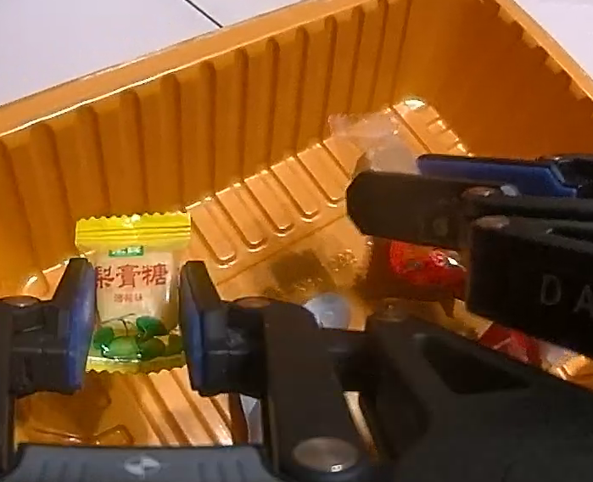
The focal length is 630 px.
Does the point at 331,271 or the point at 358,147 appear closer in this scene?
the point at 331,271

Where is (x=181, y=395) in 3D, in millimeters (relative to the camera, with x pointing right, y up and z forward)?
(-39, -56, 218)

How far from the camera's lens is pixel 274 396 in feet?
0.266

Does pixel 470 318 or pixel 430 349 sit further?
pixel 470 318

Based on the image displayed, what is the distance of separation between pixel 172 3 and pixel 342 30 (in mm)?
114

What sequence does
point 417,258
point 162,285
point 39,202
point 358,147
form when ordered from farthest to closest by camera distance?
point 358,147
point 417,258
point 39,202
point 162,285

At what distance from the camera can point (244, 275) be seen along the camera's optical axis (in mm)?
247

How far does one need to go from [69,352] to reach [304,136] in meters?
0.192

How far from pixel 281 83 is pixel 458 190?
0.105m

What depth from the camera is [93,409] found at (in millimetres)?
206

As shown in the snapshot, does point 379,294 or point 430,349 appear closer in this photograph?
point 430,349

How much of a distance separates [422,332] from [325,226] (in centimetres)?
17.0

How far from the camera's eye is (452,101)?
308mm

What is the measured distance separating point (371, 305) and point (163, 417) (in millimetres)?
93

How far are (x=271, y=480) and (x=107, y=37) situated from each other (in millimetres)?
273

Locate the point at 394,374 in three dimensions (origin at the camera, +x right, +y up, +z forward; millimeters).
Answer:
(15, -20, 91)

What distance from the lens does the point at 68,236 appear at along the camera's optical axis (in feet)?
0.726

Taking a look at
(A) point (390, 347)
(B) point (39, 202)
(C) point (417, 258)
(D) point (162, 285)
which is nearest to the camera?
(A) point (390, 347)

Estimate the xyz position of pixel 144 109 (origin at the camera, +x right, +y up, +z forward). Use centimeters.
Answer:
(-5.1, 4.4, 20.4)

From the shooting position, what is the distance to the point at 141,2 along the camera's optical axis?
307 millimetres

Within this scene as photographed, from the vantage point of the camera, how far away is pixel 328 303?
0.720 feet

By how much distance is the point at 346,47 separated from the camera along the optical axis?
0.839 ft

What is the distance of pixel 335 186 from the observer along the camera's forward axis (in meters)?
0.278
